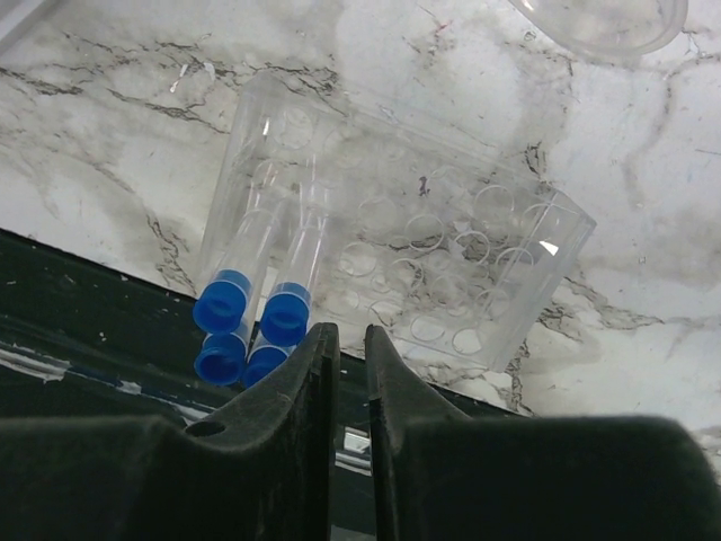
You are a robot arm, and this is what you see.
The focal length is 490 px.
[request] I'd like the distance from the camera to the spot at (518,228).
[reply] 21.4 centimeters
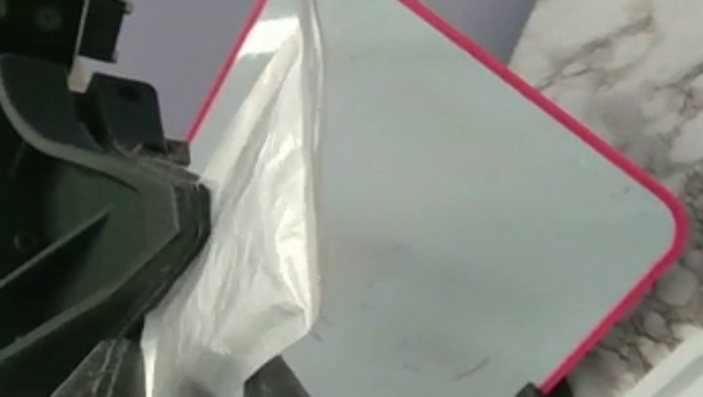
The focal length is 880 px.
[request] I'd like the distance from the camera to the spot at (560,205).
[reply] 51.3 centimeters
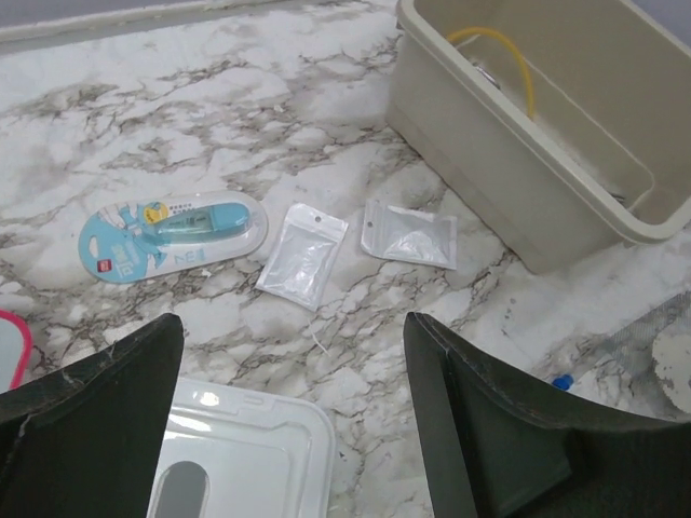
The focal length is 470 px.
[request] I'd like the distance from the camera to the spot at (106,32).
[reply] 50.5 centimeters
